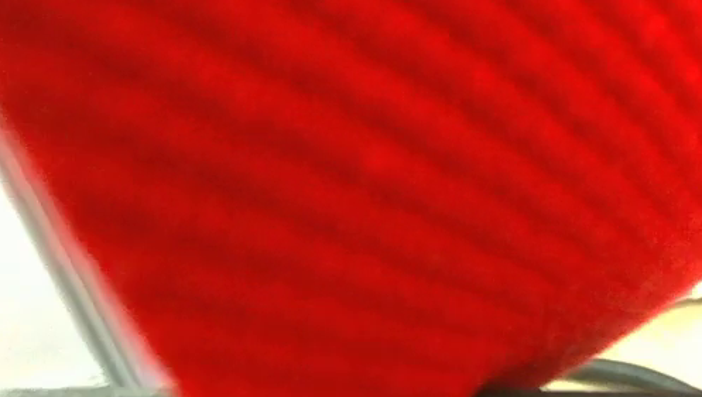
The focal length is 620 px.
> how far is it the spot at pixel (17, 229) to the spot at pixel (45, 320)
Answer in cm. Reply in plain English.
Just about 16.3 cm.
> If I'm looking through this camera, how far away is the spot at pixel (17, 229) (cm)? Reply in plain English.
90.5 cm, roughly.
> Which object, the spot at pixel (19, 246) or the spot at pixel (38, 226), has more distance to the camera? Reply in plain English.
The farther one is the spot at pixel (19, 246).
> Between the spot at pixel (684, 339) and the spot at pixel (43, 358), which is nearer the lens? Reply in plain English.
Pretty sure it's the spot at pixel (684, 339).
> How far is the spot at pixel (43, 358) located from the spot at pixel (48, 243) (cm)? Reply in plain English.
I'd say 34.9 cm.
> In this picture, how far from the camera is the spot at pixel (48, 243) (cm)? Reply in plain English.
It's roughly 77.3 cm from the lens.
> Calculate the distance from the spot at pixel (684, 339) to the spot at pixel (19, 246). Answer in cm. Reply in plain English.
Best guess: 90.4 cm.
> Can you tell how far the spot at pixel (45, 320) is from the camera (cm)? Reply in plain English.
98.1 cm, roughly.
